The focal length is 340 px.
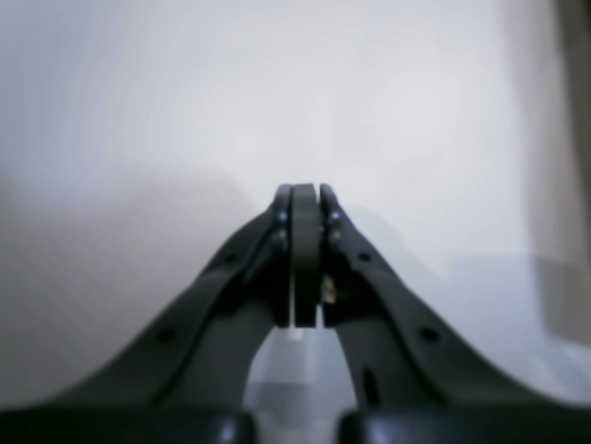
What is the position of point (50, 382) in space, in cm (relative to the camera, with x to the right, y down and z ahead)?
(-12.7, 8.3, 17.3)

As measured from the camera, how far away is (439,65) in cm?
13.6

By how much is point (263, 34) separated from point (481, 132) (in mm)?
101

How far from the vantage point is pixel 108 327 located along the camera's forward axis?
0.17m

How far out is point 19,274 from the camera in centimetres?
17.7

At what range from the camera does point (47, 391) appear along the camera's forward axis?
17.4cm

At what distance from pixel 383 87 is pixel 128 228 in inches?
5.31

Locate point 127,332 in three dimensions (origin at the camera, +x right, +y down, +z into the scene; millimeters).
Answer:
(-83, 54, 165)

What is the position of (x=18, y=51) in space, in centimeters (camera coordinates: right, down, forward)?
(-14.8, -9.1, 18.0)

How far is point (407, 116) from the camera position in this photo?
138 millimetres

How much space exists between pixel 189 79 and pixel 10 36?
113 millimetres

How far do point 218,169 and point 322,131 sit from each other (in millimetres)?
50

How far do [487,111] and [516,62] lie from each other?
0.075 feet

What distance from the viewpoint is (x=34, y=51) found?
17.7 centimetres

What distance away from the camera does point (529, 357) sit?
0.13m

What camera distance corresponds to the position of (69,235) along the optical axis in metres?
0.17

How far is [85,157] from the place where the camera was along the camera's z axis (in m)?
0.17

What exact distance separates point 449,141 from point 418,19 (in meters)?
0.05
